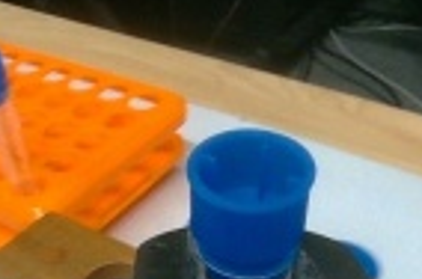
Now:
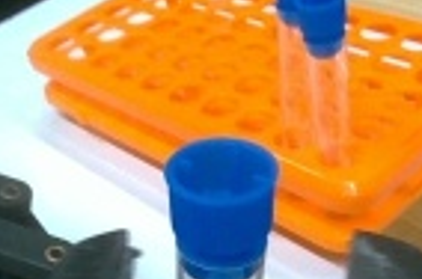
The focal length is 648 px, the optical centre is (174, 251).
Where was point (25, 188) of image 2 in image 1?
moved
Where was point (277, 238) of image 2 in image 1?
out of view
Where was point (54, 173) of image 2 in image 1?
out of view
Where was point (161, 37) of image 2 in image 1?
out of view
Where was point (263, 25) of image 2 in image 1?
out of view
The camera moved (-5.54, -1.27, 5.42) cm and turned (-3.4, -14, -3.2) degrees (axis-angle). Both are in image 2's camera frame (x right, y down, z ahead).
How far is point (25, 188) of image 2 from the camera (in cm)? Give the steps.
Match in image 1: it moved, so can't triangulate
Estimated depth: about 15.9 cm
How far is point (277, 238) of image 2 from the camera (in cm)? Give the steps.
Match in image 1: out of view, so can't triangulate
Estimated depth: about 29.8 cm
